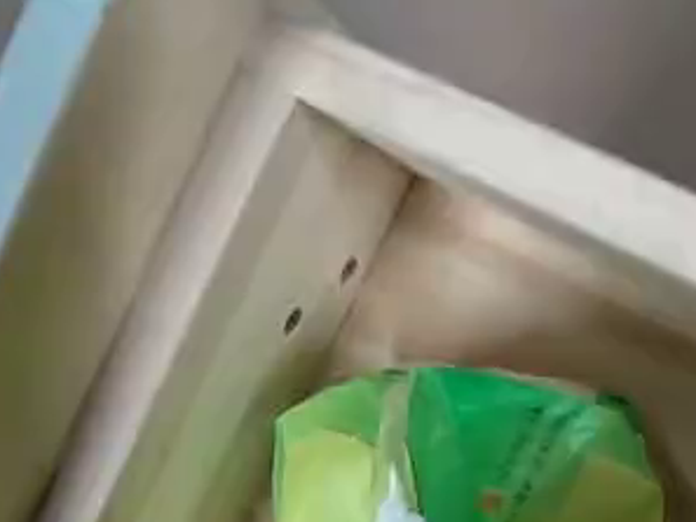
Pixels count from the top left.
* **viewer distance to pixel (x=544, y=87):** 43.7 centimeters.
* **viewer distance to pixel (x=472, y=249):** 26.2 centimeters.
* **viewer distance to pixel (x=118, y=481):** 20.3 centimeters.
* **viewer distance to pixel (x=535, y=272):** 25.4 centimeters.
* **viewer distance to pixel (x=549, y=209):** 16.8 centimeters.
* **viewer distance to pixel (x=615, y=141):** 42.2 centimeters.
